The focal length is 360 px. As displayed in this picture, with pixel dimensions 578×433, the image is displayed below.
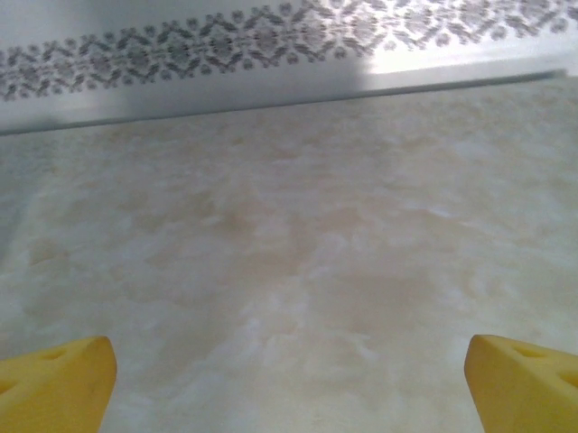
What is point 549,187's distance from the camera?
0.846ft

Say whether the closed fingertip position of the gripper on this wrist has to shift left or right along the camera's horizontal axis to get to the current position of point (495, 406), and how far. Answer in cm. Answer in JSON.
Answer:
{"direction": "right", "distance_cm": 4.8}

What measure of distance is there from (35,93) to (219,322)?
1.738 ft

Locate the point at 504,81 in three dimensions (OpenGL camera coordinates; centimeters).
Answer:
(26.1, 16.8, -42.6)

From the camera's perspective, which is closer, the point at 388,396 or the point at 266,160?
the point at 388,396

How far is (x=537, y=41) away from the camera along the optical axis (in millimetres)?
400

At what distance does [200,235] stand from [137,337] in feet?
0.297

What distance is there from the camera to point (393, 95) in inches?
16.49

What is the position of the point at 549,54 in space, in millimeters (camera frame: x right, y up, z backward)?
(301, 192, -407)

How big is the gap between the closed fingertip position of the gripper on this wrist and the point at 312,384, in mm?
97

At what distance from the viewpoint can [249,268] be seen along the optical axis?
24.4 centimetres

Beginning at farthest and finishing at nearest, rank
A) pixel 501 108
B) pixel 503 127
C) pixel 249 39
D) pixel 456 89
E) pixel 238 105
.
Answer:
pixel 238 105 → pixel 249 39 → pixel 456 89 → pixel 501 108 → pixel 503 127

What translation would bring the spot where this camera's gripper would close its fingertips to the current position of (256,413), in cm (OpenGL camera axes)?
(-1.7, -5.9, -7.8)

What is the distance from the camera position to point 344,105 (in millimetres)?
416

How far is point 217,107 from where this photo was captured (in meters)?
0.504

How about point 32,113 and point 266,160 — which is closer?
point 266,160

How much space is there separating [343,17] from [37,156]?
16.51 inches

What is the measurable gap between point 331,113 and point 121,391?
336 mm

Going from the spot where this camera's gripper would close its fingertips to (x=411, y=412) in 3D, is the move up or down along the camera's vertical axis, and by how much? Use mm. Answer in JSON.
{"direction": "down", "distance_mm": 52}

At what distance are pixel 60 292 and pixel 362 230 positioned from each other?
223 mm

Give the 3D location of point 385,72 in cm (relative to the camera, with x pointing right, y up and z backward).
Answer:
(12.1, 18.6, -44.6)

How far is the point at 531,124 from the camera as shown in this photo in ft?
1.063

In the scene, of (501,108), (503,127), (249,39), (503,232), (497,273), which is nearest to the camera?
(497,273)

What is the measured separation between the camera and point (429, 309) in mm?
198

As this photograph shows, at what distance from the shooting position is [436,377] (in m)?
0.170

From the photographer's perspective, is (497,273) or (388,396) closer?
(388,396)

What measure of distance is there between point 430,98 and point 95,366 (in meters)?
0.411
